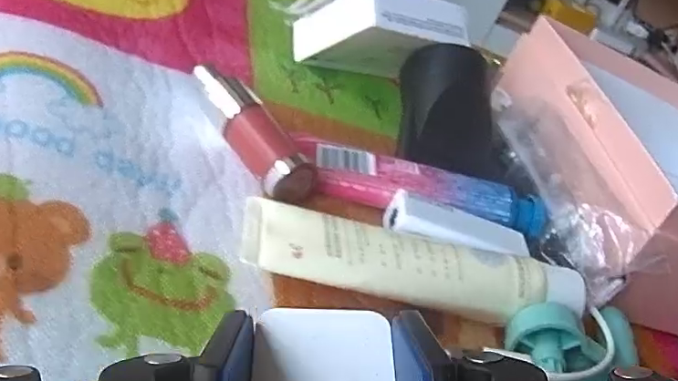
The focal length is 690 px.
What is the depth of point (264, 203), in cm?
24.4
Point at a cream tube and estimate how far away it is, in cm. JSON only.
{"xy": [390, 260], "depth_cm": 22.9}
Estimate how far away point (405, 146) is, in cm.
31.6
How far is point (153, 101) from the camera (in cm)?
27.7
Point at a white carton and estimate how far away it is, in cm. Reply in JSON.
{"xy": [380, 27], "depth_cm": 31.5}
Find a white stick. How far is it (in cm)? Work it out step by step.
Position in the image: (453, 225)
Endpoints: (386, 206), (529, 254)
Apparent span = sqrt((529 - 386)^2 + (254 - 206)^2) = 151 px
True span: about 6.0 cm
Distance from the camera = focal length * true span / apparent span = 690 * 6.0 / 151 = 27.4 cm
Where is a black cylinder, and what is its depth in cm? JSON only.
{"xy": [444, 109], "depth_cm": 32.2}
